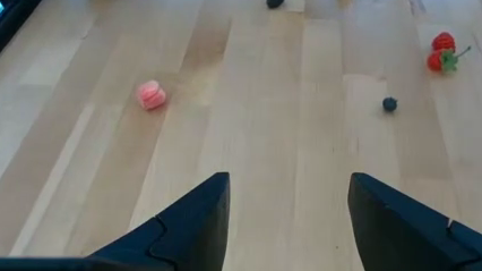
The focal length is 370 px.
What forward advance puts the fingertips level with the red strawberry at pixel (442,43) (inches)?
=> 12.9 in
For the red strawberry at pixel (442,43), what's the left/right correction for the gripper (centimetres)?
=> right by 19.9 cm
